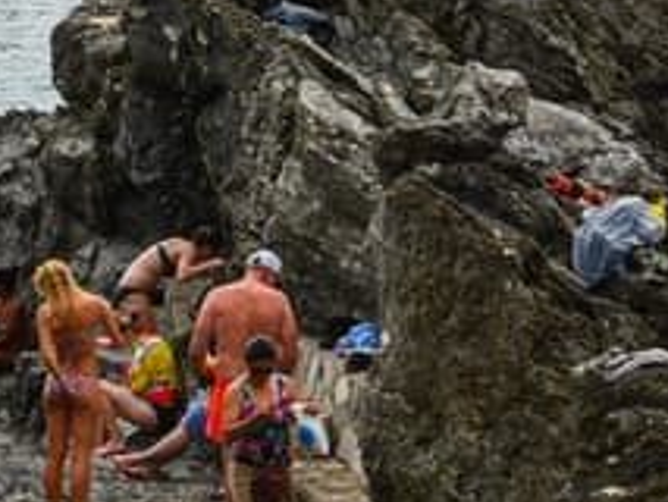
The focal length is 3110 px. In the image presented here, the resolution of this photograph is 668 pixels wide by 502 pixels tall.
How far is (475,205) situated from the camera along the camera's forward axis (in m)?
23.5

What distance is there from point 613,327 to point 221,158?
8.62 meters

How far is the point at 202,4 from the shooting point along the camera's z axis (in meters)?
30.0

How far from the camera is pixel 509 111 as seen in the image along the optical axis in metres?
28.1

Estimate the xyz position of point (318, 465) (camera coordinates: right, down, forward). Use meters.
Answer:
(-0.12, 1.59, 23.01)

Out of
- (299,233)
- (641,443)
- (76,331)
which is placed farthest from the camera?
(299,233)

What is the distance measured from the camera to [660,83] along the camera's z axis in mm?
32583

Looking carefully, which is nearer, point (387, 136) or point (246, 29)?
point (387, 136)

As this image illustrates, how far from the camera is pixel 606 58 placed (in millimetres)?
32619

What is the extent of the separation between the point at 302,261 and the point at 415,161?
104 inches

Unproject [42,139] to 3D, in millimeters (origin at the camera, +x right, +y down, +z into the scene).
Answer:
(-3222, -1229, 34229)

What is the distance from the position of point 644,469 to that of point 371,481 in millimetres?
3883

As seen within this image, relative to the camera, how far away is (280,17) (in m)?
31.8

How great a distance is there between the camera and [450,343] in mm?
21519

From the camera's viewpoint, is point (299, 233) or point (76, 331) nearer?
point (76, 331)

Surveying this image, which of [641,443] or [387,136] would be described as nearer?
[641,443]

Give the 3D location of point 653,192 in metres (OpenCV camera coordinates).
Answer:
(2.90, -0.53, 28.28)

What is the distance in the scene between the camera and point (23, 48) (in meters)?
68.5

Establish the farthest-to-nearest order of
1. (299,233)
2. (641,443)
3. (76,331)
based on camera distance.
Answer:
1. (299,233)
2. (76,331)
3. (641,443)

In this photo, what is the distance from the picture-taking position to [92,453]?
23.1 m

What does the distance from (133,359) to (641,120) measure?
8.07 m

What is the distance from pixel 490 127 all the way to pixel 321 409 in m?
2.58

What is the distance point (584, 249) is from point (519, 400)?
8.87ft
